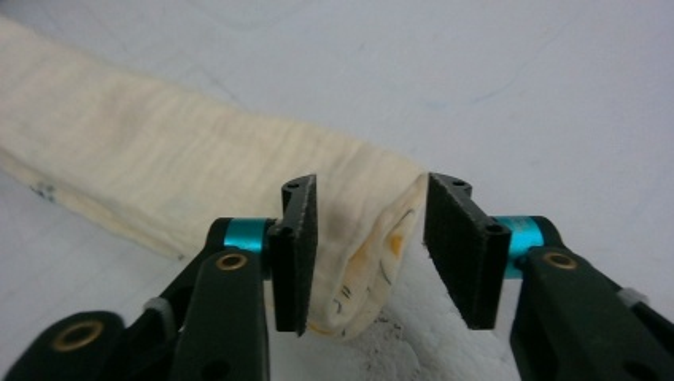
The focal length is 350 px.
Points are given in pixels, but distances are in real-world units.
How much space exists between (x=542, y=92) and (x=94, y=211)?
8.15 inches

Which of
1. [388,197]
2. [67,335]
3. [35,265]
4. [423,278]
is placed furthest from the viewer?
[35,265]

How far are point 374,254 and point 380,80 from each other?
0.355 feet

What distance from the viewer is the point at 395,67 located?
17.8cm

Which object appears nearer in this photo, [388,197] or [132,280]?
[388,197]

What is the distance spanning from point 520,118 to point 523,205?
4.4cm

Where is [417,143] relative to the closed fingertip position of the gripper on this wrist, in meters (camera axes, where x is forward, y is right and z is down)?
(0.040, 0.027, -0.027)

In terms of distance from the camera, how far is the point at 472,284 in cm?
7.2

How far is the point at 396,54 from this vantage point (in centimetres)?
18.3

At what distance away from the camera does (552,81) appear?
0.16 metres

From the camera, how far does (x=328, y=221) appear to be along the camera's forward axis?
102 mm

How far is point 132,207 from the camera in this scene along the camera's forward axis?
0.13 meters

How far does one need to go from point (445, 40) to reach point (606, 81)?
0.08 metres

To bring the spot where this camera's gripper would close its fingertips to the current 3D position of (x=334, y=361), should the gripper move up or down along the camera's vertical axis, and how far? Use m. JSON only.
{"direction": "down", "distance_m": 0.050}

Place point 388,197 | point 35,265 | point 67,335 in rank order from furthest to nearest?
point 35,265 → point 388,197 → point 67,335

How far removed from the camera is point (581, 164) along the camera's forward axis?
13.7 centimetres

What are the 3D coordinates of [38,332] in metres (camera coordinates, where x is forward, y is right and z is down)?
(0.132, -0.114, 0.055)

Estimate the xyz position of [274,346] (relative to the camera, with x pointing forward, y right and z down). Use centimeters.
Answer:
(11.8, -2.1, 5.4)

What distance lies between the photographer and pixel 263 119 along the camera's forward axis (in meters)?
0.14

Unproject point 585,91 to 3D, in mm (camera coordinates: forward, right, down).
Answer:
(155, 113, -45)

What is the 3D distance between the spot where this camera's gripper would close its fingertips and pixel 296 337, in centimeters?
5.0

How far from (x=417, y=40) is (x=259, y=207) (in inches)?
5.17

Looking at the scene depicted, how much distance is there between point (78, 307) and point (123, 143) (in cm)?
6.8

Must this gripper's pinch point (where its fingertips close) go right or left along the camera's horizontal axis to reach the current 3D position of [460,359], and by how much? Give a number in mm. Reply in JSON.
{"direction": "right", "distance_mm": 30}

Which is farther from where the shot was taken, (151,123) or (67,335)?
(151,123)

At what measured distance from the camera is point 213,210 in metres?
0.12

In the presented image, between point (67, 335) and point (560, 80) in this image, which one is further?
point (560, 80)
